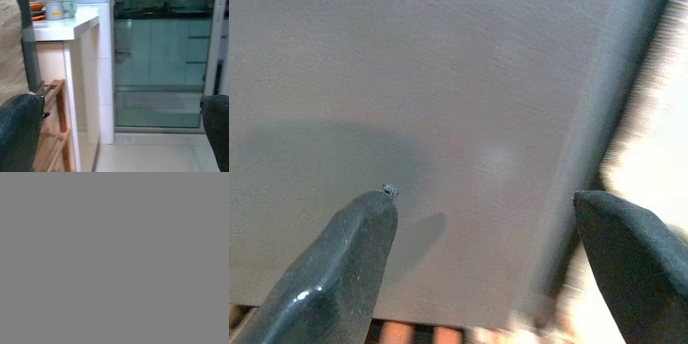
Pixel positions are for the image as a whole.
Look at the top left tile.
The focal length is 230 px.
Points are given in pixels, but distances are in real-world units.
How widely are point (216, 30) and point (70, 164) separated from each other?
947 mm

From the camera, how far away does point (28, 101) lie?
0.085 metres

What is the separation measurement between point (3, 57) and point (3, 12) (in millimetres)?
81

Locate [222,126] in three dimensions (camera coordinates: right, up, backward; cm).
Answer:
(3.9, -1.5, -8.6)

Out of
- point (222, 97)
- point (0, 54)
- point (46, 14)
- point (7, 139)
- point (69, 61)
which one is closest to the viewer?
point (7, 139)

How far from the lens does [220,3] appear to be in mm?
1140

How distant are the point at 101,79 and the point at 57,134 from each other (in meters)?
0.475

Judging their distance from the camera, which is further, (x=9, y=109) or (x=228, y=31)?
(x=228, y=31)

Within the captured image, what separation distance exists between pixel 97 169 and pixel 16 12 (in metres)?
0.883

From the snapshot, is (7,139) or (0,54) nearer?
(7,139)

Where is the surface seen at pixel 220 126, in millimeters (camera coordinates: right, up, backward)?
(39, -15, -88)

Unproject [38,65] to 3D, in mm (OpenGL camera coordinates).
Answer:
(-194, 52, -585)

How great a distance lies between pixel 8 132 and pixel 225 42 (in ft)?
4.265

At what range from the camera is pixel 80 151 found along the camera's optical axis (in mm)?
863

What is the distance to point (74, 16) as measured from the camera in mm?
996

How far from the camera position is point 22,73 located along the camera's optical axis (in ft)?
1.572

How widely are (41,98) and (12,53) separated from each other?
0.387m

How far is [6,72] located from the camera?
41.9 cm

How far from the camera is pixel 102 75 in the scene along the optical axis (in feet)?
3.807

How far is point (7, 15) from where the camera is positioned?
16.25 inches

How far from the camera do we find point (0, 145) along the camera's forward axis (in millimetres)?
62

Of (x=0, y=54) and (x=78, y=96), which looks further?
(x=78, y=96)

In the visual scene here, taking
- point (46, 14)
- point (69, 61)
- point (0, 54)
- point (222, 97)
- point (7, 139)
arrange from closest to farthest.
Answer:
point (7, 139) < point (222, 97) < point (0, 54) < point (69, 61) < point (46, 14)
